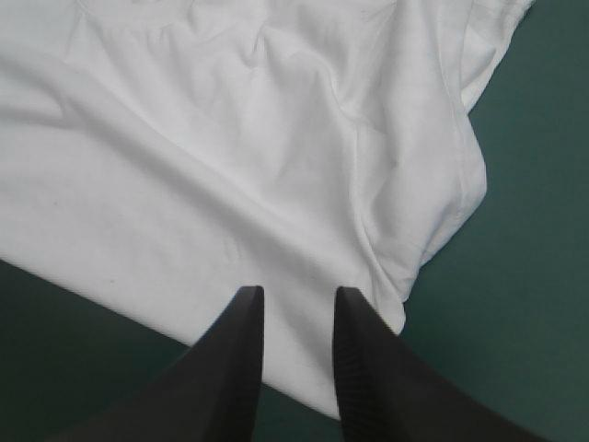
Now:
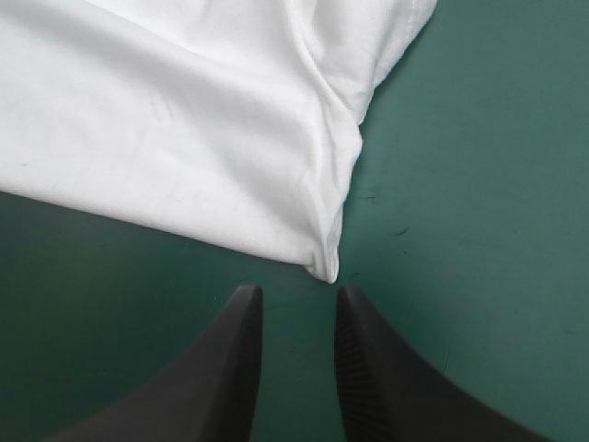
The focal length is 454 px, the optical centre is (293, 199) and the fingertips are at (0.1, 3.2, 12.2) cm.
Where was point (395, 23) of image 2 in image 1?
[444, 220]
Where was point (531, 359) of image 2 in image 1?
out of view
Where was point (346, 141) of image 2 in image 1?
[391, 317]
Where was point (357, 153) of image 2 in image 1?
[400, 329]
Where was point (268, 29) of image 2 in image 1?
[332, 202]
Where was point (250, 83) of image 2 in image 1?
[312, 247]
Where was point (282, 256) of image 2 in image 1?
[323, 408]
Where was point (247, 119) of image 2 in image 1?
[305, 277]
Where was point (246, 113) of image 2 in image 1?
[305, 273]
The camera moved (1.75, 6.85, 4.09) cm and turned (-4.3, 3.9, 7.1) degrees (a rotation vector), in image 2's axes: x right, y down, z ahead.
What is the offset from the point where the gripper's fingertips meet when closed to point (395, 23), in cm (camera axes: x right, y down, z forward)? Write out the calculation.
In image 1: (444, 220)
Lens distortion: small
Without the rotation = (444, 220) rotated by (4.3, -3.9, -7.1) degrees = (410, 169)
Disparity in y = 169 − 23 = 146 px
Pixels from centre = 169 − 199 = -30 px
Depth = (focal length × move down − pixels from centre × move ahead) / disparity = (454 × 6.85 − (-30) × 4.09) / 146 = (3109.9 − (-122.7)) / 146 = 3232.6 / 146 = 22.1 cm
Right of the camera = (x − centre x) × depth / focal length = (395 − 293) × 22.1 / 454 = 5.0 cm
Down from the camera = (y − centre y) × depth / focal length = (23 − 199) × 22.1 / 454 = -8.6 cm
Offset = (right, down, depth) − fingertips = (5.0, -8.6, 22.1) − (0.1, 3.2, 12.2) = (4.9, -11.8, 9.9) cm
Between the fingers? no
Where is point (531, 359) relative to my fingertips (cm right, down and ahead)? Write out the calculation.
In image 1: out of view, so can't triangulate
Depth ≈ 21.2 cm
Right of the camera = (x − centre x) × depth / focal length = (531 − 293) × 21.2 / 454 = 11.1 cm
Down from the camera = (y − centre y) × depth / focal length = (359 − 199) × 21.2 / 454 = 7.5 cm
Offset = (right, down, depth) − fingertips = (11.1, 7.5, 21.2) − (0.1, 3.2, 12.2) = (11.0, 4.3, 9.0) cm
Between the fingers? no
